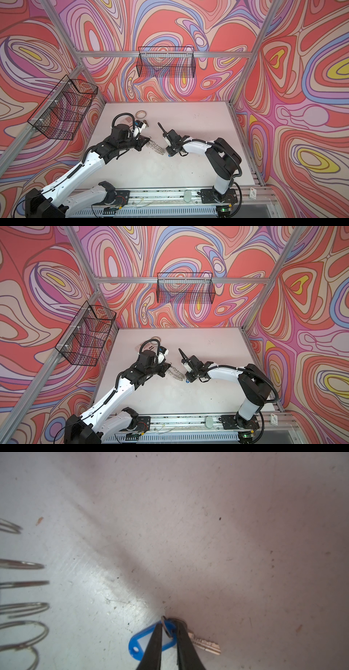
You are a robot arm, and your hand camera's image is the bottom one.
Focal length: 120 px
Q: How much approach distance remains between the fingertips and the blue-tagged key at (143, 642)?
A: about 0.006m
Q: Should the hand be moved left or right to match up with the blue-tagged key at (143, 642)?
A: left
